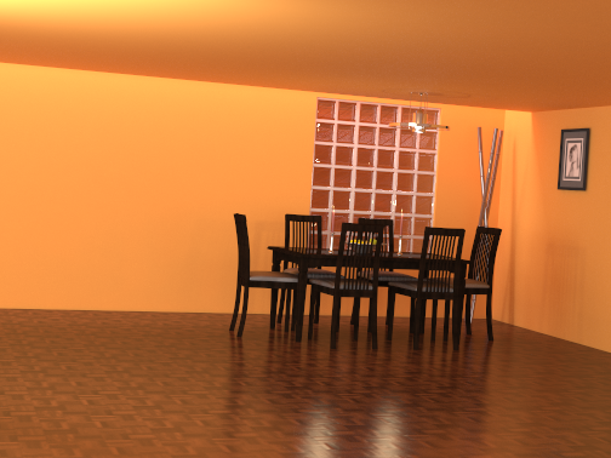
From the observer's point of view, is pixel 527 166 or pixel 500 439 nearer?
pixel 500 439

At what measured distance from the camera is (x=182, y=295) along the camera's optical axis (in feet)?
26.7

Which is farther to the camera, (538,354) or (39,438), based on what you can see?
(538,354)

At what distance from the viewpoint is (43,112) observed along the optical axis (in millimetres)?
7735

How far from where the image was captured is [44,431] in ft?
13.8

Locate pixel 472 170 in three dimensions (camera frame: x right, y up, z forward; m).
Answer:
(1.38, 0.49, 8.88)

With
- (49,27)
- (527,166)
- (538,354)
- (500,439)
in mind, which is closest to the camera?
(500,439)

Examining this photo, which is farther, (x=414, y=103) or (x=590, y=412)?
(x=414, y=103)

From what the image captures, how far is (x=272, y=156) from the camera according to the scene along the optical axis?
8.31 m

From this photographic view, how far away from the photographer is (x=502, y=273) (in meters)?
8.88

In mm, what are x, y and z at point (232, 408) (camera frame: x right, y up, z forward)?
(-328, -804, 4841)

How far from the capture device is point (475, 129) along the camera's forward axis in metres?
8.87

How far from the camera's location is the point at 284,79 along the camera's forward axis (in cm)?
713

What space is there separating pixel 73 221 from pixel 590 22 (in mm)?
4743

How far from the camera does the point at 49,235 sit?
7.80m

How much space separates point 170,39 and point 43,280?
3.00 metres

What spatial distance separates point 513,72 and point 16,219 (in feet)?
12.4

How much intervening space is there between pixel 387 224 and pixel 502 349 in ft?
4.61

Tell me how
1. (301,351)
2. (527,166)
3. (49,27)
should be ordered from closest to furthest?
(49,27)
(301,351)
(527,166)

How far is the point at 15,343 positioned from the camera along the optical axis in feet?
20.5

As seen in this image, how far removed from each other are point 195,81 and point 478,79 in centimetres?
254

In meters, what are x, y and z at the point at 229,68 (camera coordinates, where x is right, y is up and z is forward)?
(-0.47, 1.00, 6.65)

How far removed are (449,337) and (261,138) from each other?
209cm
